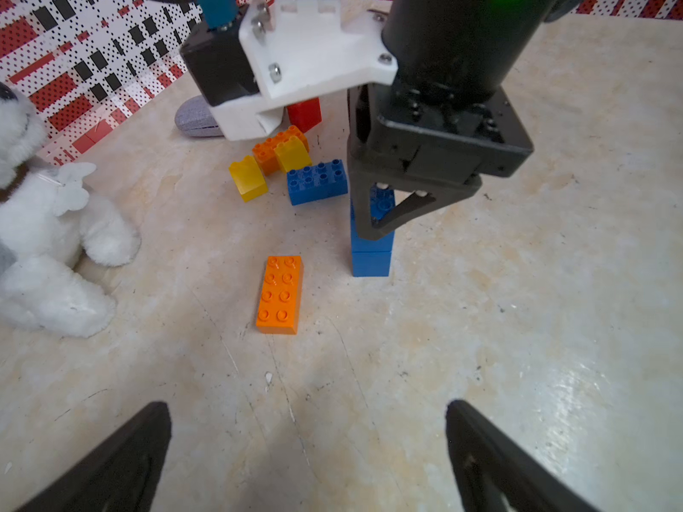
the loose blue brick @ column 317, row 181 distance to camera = 30.7cm
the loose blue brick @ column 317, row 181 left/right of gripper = right
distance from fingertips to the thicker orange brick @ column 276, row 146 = 28.7cm
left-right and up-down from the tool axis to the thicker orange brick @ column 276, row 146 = left 3.2cm / up 4.0cm
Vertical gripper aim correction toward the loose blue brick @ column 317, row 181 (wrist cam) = up
